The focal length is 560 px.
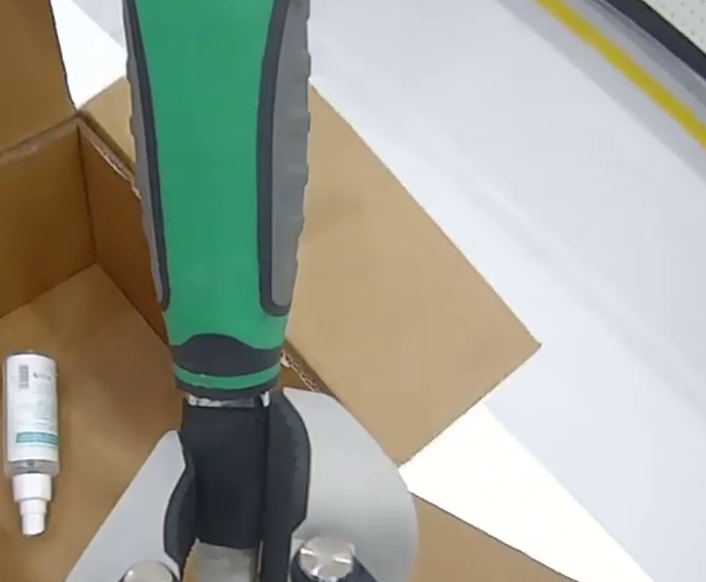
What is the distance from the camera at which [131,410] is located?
1.388 ft

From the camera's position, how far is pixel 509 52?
1972 mm

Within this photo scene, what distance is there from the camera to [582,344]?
1.474 m

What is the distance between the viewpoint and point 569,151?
6.004 ft

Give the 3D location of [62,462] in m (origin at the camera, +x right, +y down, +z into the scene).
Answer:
(-0.222, 0.132, 0.384)

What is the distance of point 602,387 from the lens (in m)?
1.424

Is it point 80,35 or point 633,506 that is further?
point 633,506

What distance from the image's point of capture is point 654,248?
174.5cm

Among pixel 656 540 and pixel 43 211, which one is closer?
pixel 43 211

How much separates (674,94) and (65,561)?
232.7 centimetres

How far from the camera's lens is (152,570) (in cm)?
7.4

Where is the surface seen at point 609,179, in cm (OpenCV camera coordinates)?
(73.4, -29.7, 182.7)

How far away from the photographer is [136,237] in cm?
39.8

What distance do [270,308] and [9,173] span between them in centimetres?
33.4

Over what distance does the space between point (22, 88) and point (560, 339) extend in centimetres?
135.1

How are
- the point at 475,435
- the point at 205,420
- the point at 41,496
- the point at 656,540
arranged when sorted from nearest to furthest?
the point at 205,420
the point at 41,496
the point at 475,435
the point at 656,540

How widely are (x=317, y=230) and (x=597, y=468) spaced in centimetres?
119.1

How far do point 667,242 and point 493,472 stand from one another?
1509 mm

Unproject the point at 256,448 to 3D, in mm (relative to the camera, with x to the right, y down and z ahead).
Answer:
(-18, 31, 101)

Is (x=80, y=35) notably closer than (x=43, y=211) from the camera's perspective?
No

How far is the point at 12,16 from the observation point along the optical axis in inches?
11.89

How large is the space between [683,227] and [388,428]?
179.7 centimetres

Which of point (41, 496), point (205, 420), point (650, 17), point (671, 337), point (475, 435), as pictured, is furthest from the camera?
point (650, 17)
